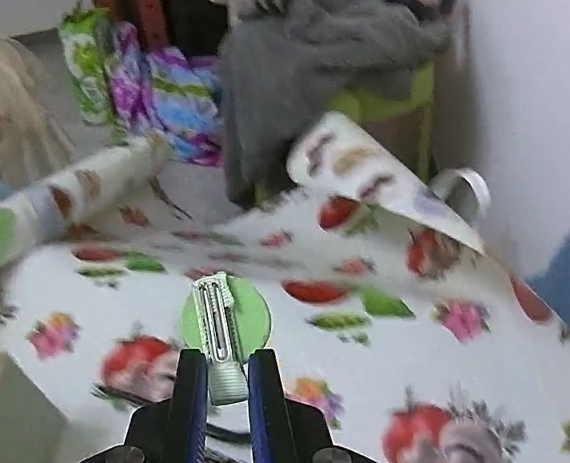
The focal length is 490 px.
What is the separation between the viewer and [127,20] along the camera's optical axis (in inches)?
58.87

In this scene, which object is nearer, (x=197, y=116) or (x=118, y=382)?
(x=118, y=382)

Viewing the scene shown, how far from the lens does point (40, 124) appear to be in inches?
32.86

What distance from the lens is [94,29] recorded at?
1279 mm

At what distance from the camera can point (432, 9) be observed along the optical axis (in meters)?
0.723

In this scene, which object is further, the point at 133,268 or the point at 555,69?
the point at 555,69

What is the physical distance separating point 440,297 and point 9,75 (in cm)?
78.2

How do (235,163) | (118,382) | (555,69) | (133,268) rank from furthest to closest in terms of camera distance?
(235,163), (555,69), (133,268), (118,382)

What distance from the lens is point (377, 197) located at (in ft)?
1.554

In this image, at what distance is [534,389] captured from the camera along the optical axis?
1.158ft

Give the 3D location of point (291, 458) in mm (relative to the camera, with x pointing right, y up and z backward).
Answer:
(2, -40, -80)

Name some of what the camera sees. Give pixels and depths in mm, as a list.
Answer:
- green hair clip [222,322]: 128 mm

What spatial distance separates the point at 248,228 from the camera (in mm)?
782

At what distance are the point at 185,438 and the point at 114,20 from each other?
160.2 cm

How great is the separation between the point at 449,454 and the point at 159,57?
143.8cm

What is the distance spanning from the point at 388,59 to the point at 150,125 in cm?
88.7

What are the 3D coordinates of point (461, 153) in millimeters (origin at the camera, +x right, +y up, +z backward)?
(352, 153, -921)

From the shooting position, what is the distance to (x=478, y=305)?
0.432m
